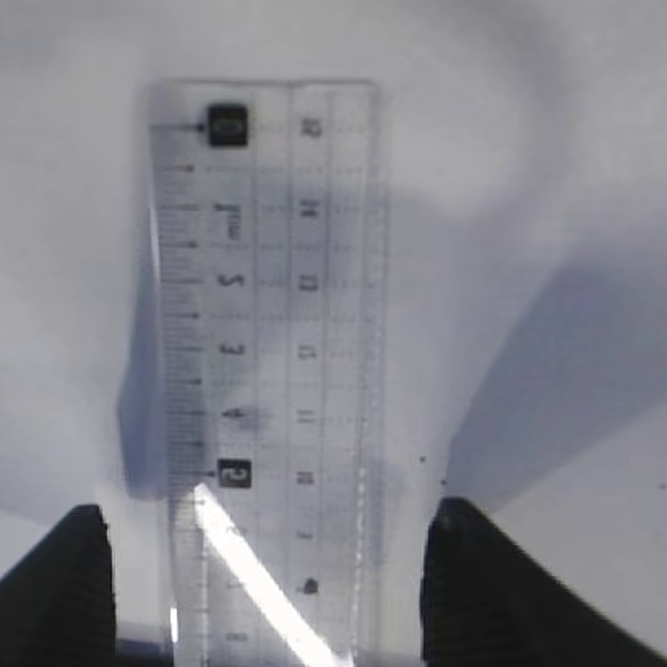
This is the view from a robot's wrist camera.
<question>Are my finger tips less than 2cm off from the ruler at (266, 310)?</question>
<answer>No</answer>
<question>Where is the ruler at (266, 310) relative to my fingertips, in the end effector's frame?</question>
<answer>Right: 0.1cm, then up: 3.3cm, then forward: 0.6cm</answer>
